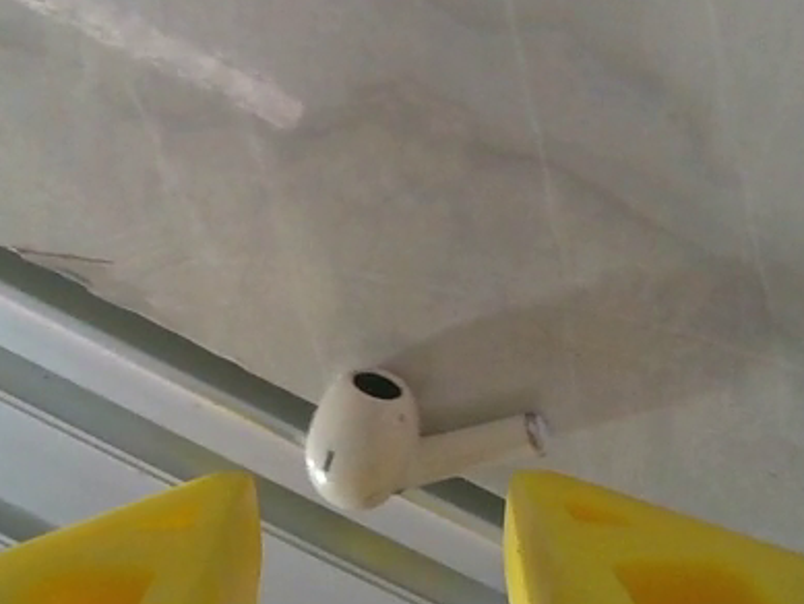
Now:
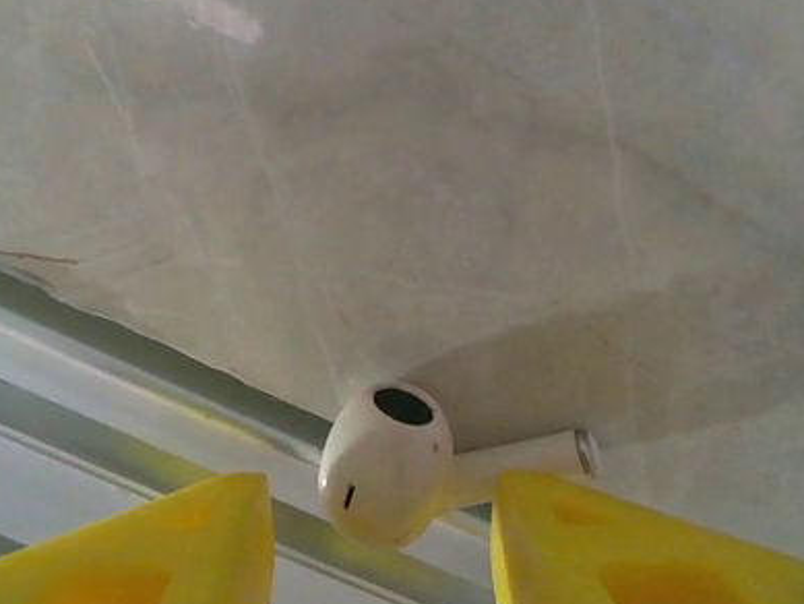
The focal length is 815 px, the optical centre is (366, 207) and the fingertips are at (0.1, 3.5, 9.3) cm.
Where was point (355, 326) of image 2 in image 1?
[339, 317]
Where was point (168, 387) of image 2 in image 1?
[180, 375]
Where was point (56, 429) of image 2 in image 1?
[80, 410]
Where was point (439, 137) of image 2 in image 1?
[404, 156]
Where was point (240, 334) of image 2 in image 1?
[244, 325]
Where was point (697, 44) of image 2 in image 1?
[604, 79]
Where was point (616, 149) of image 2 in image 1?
[546, 166]
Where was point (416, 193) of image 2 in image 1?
[387, 203]
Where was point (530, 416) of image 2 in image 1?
[486, 400]
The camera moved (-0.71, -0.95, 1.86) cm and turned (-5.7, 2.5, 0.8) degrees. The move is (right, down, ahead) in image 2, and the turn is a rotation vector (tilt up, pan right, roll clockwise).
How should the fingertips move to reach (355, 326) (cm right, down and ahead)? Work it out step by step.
In image 1: (339, 317)
Lens distortion: small
Corrected for the turn = (339, 317) rotated by (5.7, -2.5, -0.8) degrees = (305, 236)
Shift in y = 236 - 326 = -90 px
Pixels from centre = 236 - 207 = 29 px
Depth = (focal length * move down - pixels from centre * move ahead) / shift = (815 * (-0.95) - 29 * 1.86) / (-90) = (-774.25 - 53.94) / (-90) = -828.19 / (-90) = 9.2 cm
Right of the camera = (x - centre x) * depth / focal length = (355 - 366) * 9.2 / 815 = -0.1 cm
Down from the camera = (y - centre y) * depth / focal length = (326 - 207) * 9.2 / 815 = 1.3 cm
Offset = (right, down, depth) - fingertips = (-0.1, 1.3, 9.2) - (0.1, 3.5, 9.3) = (-0.2, -2.2, -0.1) cm
Would closing now pinch that exact spot? no
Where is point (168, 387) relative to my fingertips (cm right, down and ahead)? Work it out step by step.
In image 1: (180, 375)
Lens distortion: small
Corrected for the turn = (180, 375) rotated by (5.7, -2.5, -0.8) degrees = (147, 296)
Shift in y = 296 - 387 = -91 px
Pixels from centre = 296 - 207 = 89 px
Depth = (focal length * move down - pixels from centre * move ahead) / shift = (815 * (-0.95) - 89 * 1.86) / (-91) = (-774.25 - 165.54) / (-91) = -939.79 / (-91) = 10.3 cm
Right of the camera = (x - centre x) * depth / focal length = (168 - 366) * 10.3 / 815 = -2.5 cm
Down from the camera = (y - centre y) * depth / focal length = (387 - 207) * 10.3 / 815 = 2.3 cm
Offset = (right, down, depth) - fingertips = (-2.5, 2.3, 10.3) - (0.1, 3.5, 9.3) = (-2.6, -1.2, 1.0) cm
Would closing now pinch that exact spot? maybe
